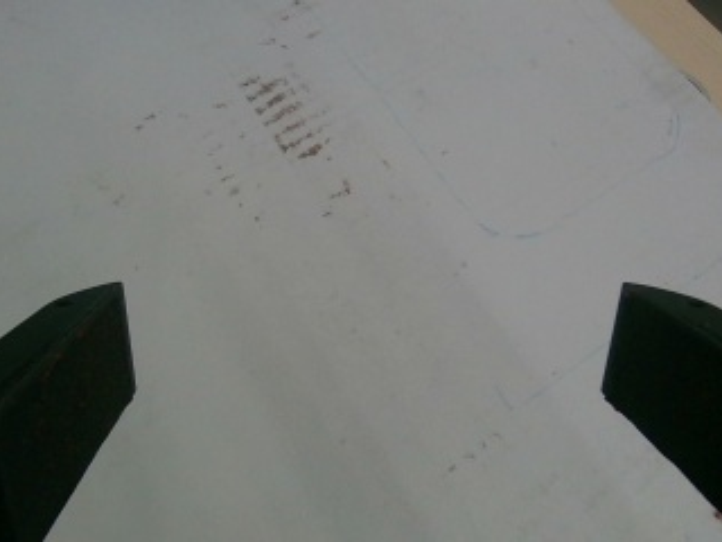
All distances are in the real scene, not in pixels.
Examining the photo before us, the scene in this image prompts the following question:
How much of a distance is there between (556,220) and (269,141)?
0.606 feet

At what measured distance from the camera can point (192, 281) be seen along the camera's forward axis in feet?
0.879

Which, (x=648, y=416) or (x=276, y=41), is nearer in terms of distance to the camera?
(x=648, y=416)

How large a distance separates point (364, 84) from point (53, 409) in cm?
30.5

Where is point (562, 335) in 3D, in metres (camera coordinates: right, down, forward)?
(0.114, 0.036, 0.288)

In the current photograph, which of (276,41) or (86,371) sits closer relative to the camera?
(86,371)

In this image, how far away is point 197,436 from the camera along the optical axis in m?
0.241

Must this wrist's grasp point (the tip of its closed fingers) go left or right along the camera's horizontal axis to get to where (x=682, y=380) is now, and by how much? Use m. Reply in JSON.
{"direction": "right", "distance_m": 0.051}

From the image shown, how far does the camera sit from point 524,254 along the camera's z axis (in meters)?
0.302

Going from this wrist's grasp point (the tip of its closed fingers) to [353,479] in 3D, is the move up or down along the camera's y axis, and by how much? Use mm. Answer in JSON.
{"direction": "down", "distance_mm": 98}

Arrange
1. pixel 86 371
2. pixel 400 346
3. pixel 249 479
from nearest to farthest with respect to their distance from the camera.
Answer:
pixel 86 371 < pixel 249 479 < pixel 400 346

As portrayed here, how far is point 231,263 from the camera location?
275mm

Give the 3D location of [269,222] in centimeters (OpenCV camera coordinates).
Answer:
(-5.4, -2.9, 28.6)

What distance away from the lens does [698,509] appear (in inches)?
10.43

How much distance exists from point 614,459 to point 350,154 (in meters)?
0.225

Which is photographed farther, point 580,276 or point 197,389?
point 580,276

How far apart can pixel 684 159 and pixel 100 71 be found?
0.391 metres

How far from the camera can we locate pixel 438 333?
0.278 metres

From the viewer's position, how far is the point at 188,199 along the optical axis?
0.933ft

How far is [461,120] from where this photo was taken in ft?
1.083

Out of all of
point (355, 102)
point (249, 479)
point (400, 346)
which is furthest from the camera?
point (355, 102)

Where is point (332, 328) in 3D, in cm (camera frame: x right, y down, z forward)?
(-1.6, 3.2, 27.0)

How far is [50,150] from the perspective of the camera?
28.3 cm

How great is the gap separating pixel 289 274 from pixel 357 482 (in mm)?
115

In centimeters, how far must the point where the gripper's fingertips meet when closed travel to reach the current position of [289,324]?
16.1

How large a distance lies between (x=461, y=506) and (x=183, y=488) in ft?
0.451

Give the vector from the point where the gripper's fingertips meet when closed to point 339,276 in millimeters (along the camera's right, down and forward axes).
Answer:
(-12, -3, 168)
